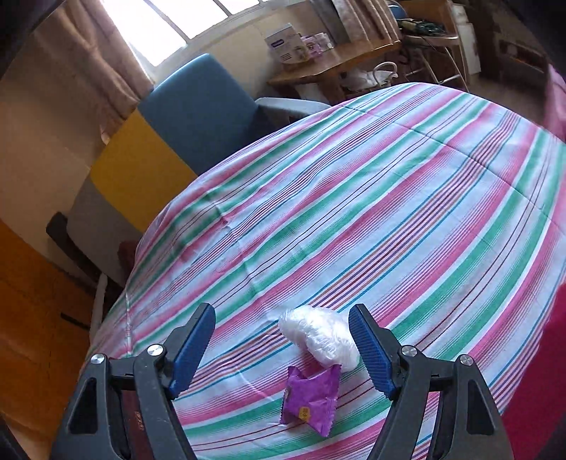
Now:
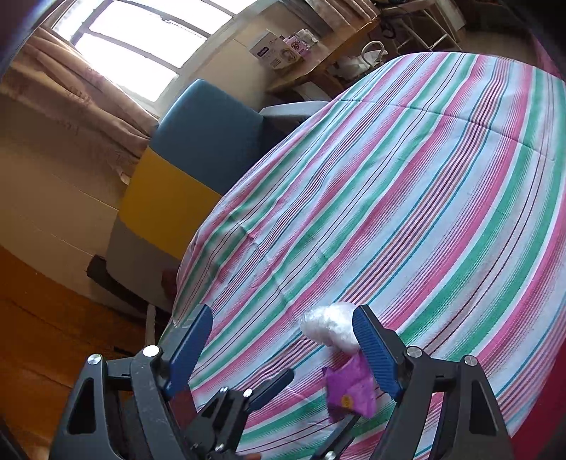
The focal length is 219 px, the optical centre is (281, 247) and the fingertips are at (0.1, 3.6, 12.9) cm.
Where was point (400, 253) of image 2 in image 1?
[384, 262]
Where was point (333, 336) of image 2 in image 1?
[310, 345]
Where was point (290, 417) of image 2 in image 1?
[249, 415]
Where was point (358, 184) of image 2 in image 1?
[350, 189]
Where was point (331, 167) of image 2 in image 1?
[323, 167]
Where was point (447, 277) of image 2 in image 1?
[428, 292]
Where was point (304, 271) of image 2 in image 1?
[279, 263]
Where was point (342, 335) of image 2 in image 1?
[320, 347]
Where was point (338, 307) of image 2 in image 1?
[322, 314]
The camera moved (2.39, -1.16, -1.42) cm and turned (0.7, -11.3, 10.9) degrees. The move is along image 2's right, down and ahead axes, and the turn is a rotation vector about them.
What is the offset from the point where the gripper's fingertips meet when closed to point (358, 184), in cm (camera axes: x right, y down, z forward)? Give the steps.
Same point in image 1: (350, 189)
Lens distortion: too large to triangulate
Depth ≈ 25.6 cm
Right of the camera ≈ 9.8 cm
Down from the camera ≈ -7.9 cm
Offset = (right, down, depth) − fingertips = (9.8, -7.9, 25.6) − (0.1, 3.6, 12.9) = (9.7, -11.5, 12.7) cm
Would closing now pinch that exact spot? no
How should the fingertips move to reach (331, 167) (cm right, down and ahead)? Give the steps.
Same point in image 1: (323, 167)
Lens distortion: too large to triangulate
Depth ≈ 30.3 cm
Right of the camera ≈ 7.5 cm
Down from the camera ≈ -11.9 cm
Offset = (right, down, depth) − fingertips = (7.5, -11.9, 30.3) − (0.1, 3.6, 12.9) = (7.4, -15.5, 17.4) cm
Would closing now pinch that exact spot? no
